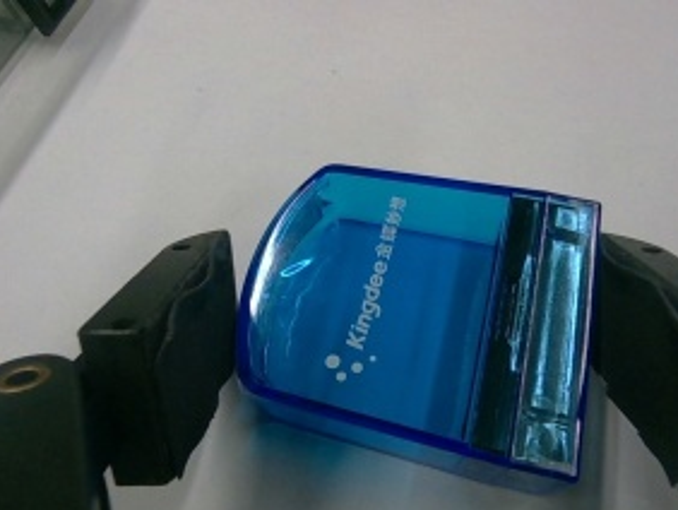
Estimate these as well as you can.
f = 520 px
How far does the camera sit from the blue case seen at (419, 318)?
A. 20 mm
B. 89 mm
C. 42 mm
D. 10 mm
B
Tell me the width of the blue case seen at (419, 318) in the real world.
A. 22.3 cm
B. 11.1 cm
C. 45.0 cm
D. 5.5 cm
D
